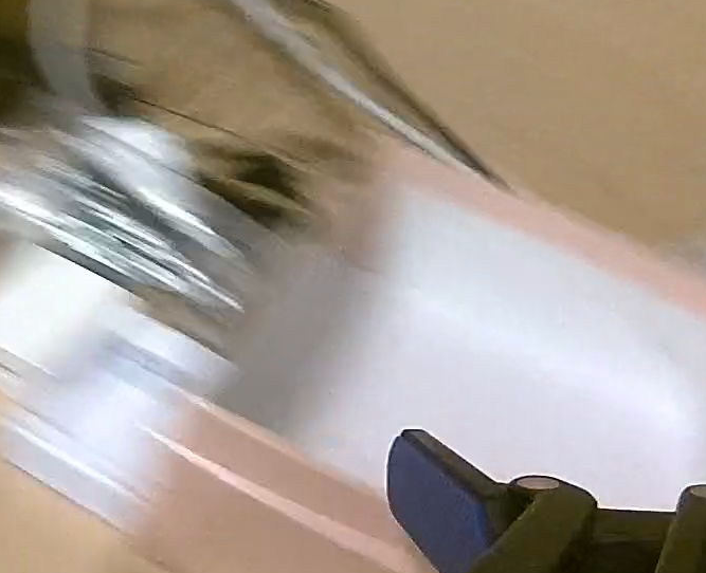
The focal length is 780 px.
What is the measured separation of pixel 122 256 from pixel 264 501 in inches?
5.45

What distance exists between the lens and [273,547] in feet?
0.649

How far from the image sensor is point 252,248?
30.6 cm

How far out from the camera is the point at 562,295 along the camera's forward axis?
349mm

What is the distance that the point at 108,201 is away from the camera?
0.301 metres

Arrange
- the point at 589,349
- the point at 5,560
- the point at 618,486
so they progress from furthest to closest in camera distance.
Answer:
the point at 589,349
the point at 618,486
the point at 5,560

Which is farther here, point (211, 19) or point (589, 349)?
point (211, 19)

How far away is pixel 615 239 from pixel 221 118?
0.237 meters

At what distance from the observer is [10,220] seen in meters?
0.298

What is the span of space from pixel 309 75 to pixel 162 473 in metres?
0.282

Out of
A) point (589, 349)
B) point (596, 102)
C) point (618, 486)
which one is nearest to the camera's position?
point (618, 486)

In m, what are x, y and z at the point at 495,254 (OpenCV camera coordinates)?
(0.064, -0.014, 0.350)

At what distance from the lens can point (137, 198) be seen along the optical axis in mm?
303

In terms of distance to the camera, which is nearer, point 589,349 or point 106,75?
point 589,349

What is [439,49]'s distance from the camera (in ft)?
1.315

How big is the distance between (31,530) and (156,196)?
5.69 inches

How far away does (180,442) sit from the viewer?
0.191 m

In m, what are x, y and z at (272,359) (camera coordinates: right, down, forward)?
(-0.027, 0.025, 0.271)

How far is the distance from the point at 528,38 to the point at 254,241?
7.34 inches

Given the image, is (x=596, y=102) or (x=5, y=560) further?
(x=596, y=102)

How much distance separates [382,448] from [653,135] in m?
0.230

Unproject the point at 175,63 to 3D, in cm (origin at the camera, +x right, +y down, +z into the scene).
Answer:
(-10.1, -12.9, 44.1)

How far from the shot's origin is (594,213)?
42.2 cm
